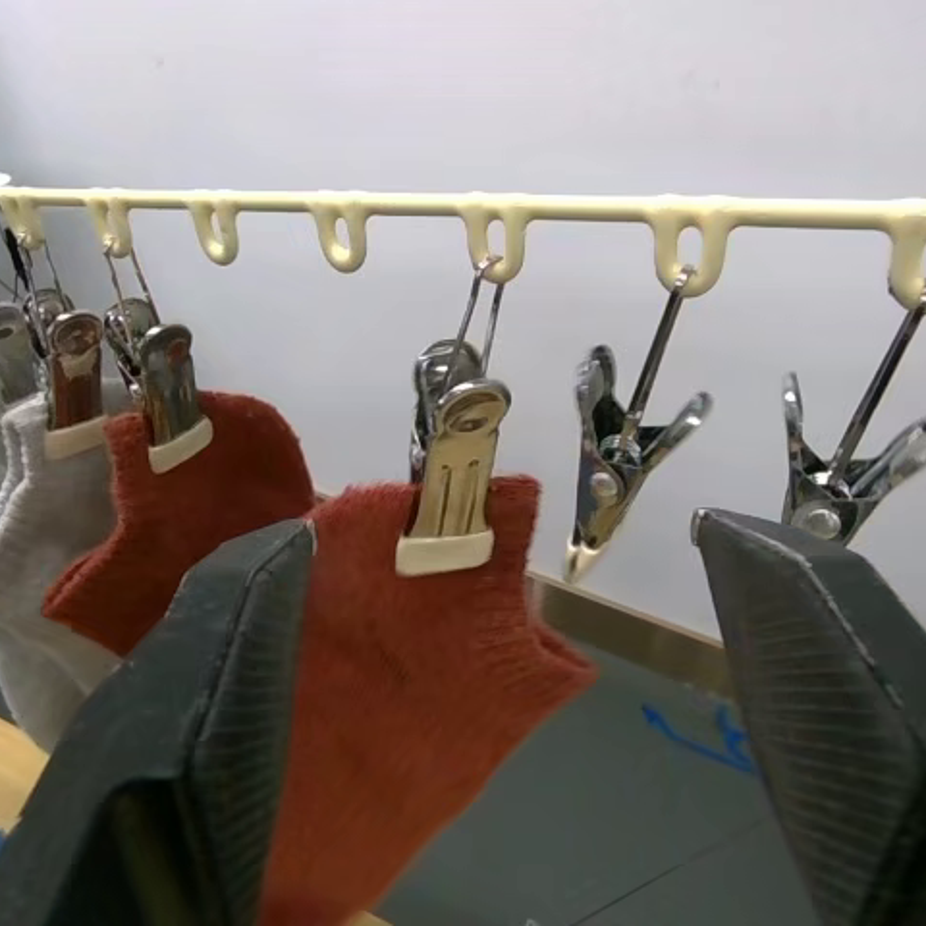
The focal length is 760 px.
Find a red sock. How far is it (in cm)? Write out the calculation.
Position in the image: (245, 483)
Opposite edges: (49, 591), (277, 412)
Size in pixels = sqrt((277 - 49)**2 + (591 - 412)**2) = 290 px
Actual size ~ 8.5 cm
Depth = focal length * actual size / size in pixels = 760 * 8.5 / 290 = 22.3 cm
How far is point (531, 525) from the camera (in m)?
0.190
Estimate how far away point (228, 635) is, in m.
0.070
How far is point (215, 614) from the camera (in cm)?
7.4
